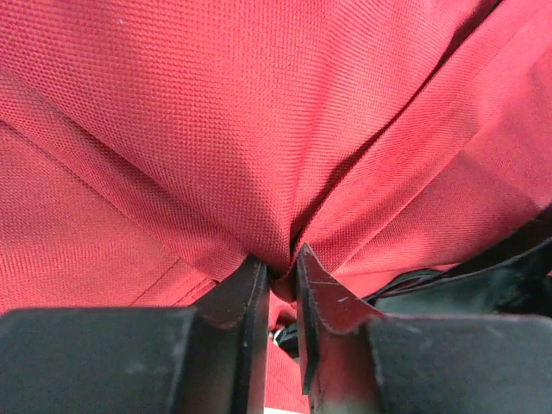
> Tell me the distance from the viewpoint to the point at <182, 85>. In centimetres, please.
9.2
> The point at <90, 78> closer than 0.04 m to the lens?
Nope.
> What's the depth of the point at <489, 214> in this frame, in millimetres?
187
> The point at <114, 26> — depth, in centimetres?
8.2
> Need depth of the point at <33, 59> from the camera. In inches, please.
3.3
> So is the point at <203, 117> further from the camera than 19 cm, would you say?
Nope.
